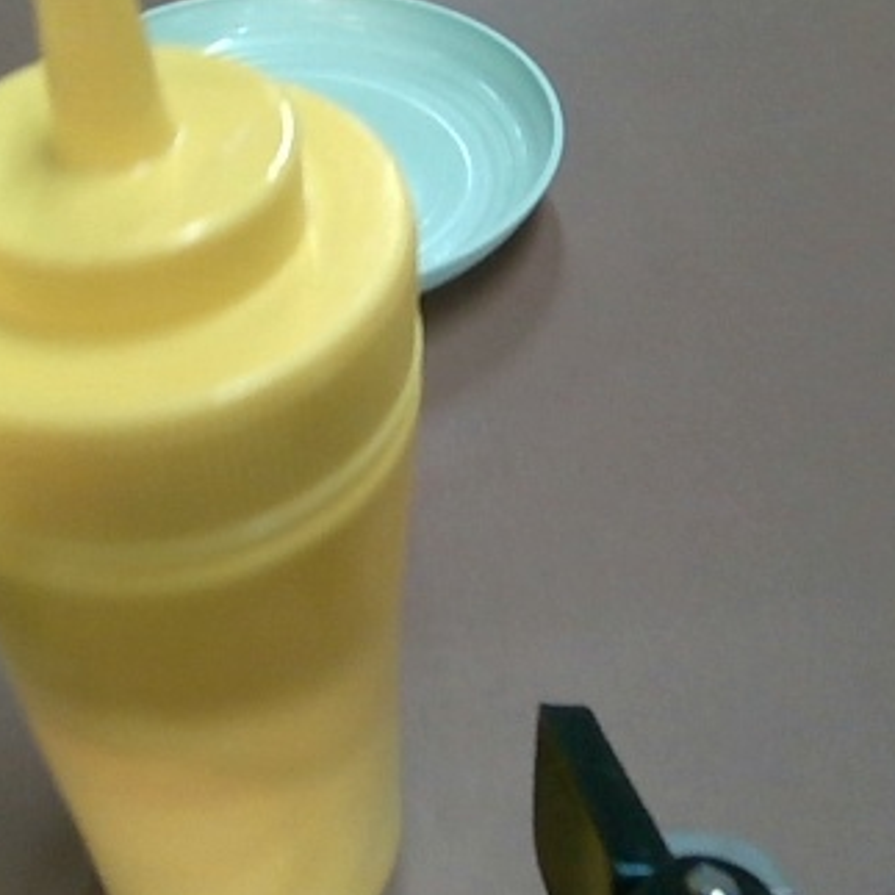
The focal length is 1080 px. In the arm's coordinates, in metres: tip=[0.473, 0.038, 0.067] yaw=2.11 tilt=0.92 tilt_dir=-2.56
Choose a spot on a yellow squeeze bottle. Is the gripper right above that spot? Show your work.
Yellow squeeze bottle: at (145, 500)
Where the gripper would land: (229, 727)
Error right in the picture ≈ 0.000 m
Error up in the picture ≈ -0.015 m (as if seen from straight overhead; perspective puts the point's pixel above the landing spot)
Picture right, in the arm's axes = (cos(yaw), sin(yaw)) = (cos(2.11), sin(2.11)) = (-0.513, 0.858)
Picture up, in the arm's axes = (-sin(yaw), cos(yaw)) = (-0.858, -0.513)
Move = error right × picture right + error up × picture up = 0.000 × (-0.513, 0.858) + (-0.015) × (-0.858, -0.513) = (0.013, 0.008) m
New position = tip + move = (0.473, 0.038) + (0.013, 0.008) = (0.486, 0.046) m
Distance to move = √(0.013² + 0.008²) = 0.015 m
Lined up (within 0.02 m)? 0.015 < 0.02, so yes
